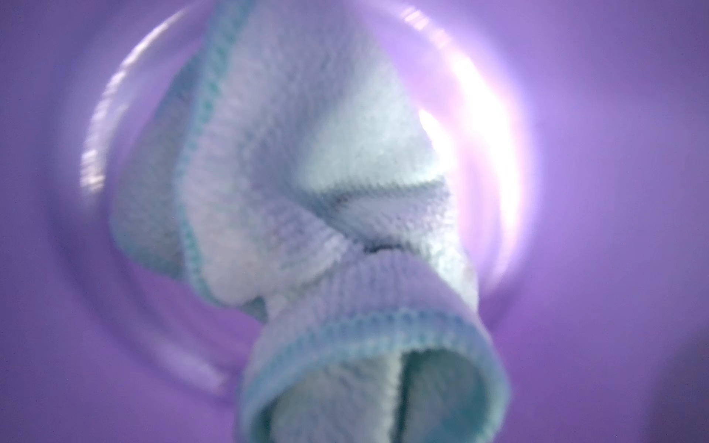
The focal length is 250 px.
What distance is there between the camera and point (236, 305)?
7.5cm

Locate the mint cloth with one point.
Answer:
(307, 172)
